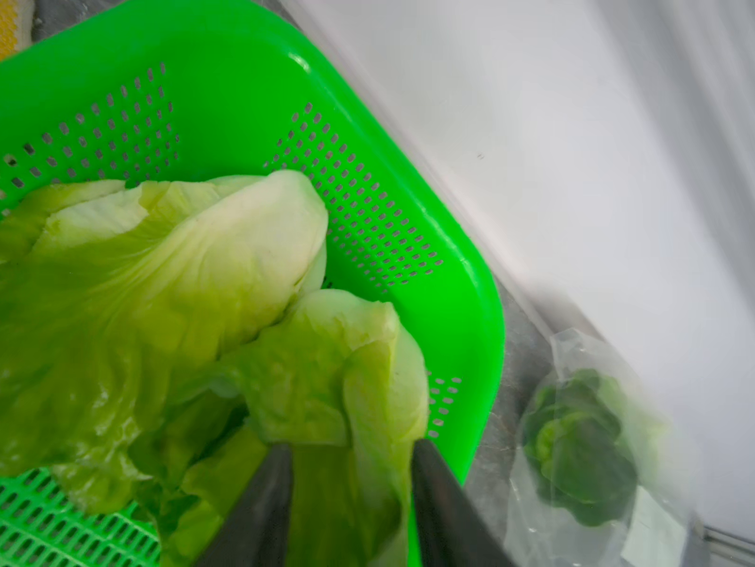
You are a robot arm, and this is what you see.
which way in the cam pic up or down so the jaws face the crinkled pale-green chinese cabbages at <143, 294>

It has to go up to point at the crinkled pale-green chinese cabbages at <143, 294>.

Robot, how far are your fingertips from the green perforated plastic basket at <466, 274>? I need it in centimetres.

Distance is 15.4 cm.

Estimate depth: the crinkled pale-green chinese cabbages at <143, 294>. I need it in centimetres.

Its depth is about 11.8 cm.

To get my fingers lined up with the crinkled pale-green chinese cabbages at <143, 294>, which way and how far do I move sideways? I need it in centimetres.

Looks like 7.5 cm left.

